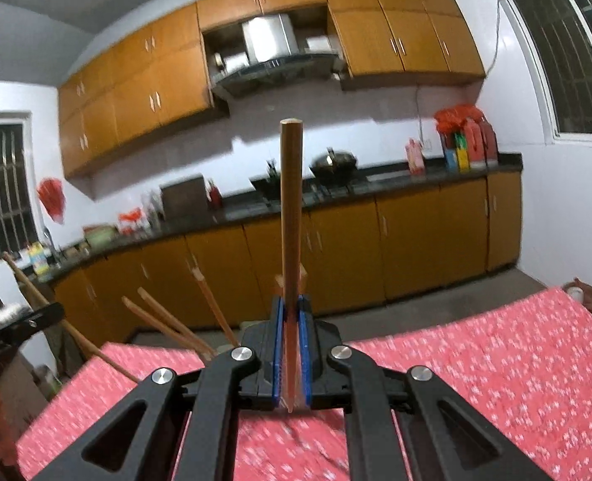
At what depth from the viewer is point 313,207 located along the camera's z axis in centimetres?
138.7

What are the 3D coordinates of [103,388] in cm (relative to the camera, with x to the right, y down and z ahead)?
(-42.4, 33.0, 38.2)

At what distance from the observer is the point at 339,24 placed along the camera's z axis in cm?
123.5

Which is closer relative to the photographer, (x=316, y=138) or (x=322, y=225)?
(x=322, y=225)

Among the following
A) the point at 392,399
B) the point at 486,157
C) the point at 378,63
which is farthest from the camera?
the point at 486,157

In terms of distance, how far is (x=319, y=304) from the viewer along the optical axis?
5.123 ft

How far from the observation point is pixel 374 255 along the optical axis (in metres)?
1.45

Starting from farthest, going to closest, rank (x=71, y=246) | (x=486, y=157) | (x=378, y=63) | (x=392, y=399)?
1. (x=71, y=246)
2. (x=486, y=157)
3. (x=378, y=63)
4. (x=392, y=399)

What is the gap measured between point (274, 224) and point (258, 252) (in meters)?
0.19

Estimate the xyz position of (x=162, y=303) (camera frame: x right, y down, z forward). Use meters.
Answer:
(-0.945, 0.446, 1.614)

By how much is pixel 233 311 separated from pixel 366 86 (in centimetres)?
183.3

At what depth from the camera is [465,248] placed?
141.0 centimetres

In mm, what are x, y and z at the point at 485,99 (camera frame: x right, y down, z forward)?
(1485, -1089, 1375)

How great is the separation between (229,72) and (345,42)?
77.0 cm

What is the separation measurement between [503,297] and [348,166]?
4.347ft

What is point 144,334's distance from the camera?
171.3 centimetres

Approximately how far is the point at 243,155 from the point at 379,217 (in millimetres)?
1120

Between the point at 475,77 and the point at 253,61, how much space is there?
162.9 cm

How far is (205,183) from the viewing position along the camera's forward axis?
6.327 ft

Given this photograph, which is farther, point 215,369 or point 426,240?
point 426,240

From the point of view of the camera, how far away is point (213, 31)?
4.255 ft

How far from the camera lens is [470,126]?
136.2 centimetres

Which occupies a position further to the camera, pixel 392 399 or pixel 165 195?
pixel 165 195
